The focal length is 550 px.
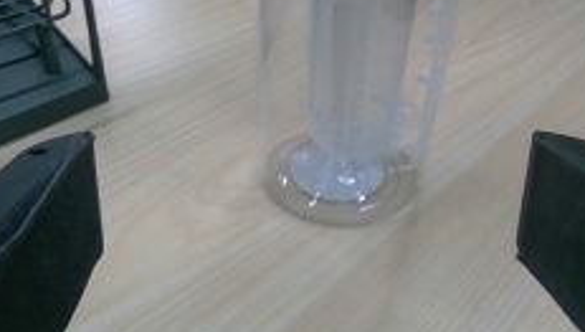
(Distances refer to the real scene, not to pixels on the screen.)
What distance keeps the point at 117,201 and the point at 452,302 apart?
0.454ft

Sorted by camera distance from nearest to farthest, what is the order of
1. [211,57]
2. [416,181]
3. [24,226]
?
[24,226], [416,181], [211,57]

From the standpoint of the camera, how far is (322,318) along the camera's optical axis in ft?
0.625

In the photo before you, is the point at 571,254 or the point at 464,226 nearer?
the point at 571,254

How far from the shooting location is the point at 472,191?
245 mm

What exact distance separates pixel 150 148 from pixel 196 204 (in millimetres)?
49

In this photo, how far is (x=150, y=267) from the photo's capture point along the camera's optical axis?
205 mm

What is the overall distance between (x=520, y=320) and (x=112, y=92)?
0.231 m

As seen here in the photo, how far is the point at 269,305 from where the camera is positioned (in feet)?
0.634

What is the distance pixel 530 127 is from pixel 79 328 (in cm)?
23.0

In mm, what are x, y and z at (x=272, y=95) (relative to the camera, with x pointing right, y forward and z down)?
(-8, 202, -26)

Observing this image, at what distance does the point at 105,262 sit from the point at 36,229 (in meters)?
0.140

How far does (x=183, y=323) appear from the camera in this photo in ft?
0.612

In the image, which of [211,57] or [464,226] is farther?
[211,57]

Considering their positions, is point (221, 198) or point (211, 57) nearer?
point (221, 198)

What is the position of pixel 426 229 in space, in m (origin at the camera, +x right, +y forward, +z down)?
(0.053, 0.225, 0.025)

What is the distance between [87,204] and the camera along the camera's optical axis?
0.092m

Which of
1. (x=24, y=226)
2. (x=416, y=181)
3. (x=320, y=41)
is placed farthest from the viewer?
(x=416, y=181)

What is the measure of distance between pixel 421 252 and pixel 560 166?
131mm

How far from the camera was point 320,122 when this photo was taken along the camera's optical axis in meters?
0.200

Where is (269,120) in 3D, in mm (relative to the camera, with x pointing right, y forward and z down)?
(-9, 211, -18)

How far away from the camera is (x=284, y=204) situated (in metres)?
0.228

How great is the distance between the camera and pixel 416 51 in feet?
0.608
